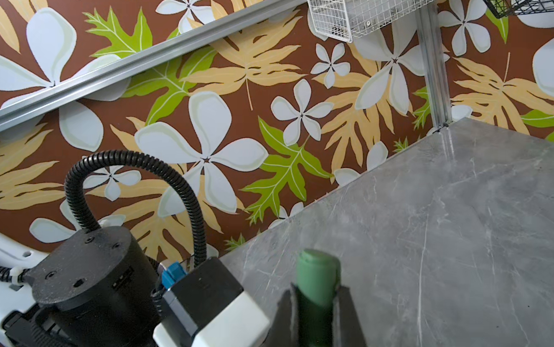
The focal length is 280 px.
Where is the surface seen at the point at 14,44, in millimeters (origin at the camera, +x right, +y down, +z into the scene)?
(-414, -194, 483)

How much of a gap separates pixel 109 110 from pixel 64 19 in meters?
0.148

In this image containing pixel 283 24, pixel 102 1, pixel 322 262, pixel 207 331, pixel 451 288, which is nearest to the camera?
pixel 322 262

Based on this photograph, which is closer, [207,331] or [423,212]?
[207,331]

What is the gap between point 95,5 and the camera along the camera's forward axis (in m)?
0.485

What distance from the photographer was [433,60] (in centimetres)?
65.2

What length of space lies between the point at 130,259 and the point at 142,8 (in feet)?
1.509

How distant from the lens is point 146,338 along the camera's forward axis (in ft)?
0.716

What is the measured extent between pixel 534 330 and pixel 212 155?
1.885 ft

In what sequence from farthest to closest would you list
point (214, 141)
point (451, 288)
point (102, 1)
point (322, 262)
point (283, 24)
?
1. point (214, 141)
2. point (283, 24)
3. point (102, 1)
4. point (451, 288)
5. point (322, 262)

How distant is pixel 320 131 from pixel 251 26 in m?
0.269

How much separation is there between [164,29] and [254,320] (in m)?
0.526

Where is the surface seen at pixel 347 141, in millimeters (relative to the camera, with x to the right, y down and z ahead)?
(184, -77, 704)

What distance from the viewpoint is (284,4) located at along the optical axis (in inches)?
20.70

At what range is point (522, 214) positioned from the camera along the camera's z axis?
1.338ft

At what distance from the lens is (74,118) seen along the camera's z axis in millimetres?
542

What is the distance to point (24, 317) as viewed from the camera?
0.861 ft

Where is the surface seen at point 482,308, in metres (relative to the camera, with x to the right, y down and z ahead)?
(0.260, 0.159, 0.344)

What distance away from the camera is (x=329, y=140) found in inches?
27.13

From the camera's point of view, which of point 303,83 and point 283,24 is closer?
point 283,24

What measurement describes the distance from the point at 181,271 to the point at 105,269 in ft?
0.210

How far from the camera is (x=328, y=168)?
71.8cm

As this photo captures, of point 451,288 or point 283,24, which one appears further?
point 283,24
